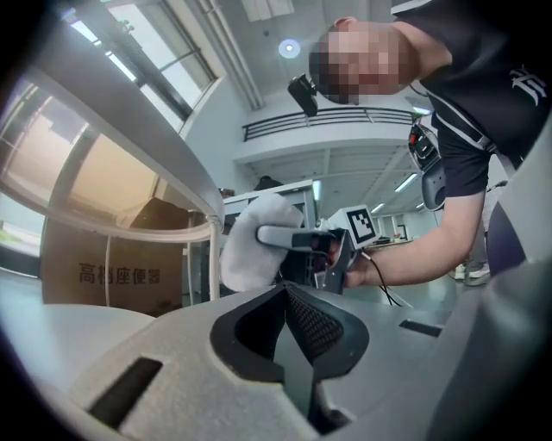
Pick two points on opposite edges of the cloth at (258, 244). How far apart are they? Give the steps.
True span ≈ 9.0 cm
Edges: (230, 230), (284, 257)
Span in pixels = √((284 − 230)² + (257 − 230)²) = 60 px
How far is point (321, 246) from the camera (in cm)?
18.4
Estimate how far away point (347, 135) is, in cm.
209.4
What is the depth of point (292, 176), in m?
3.70
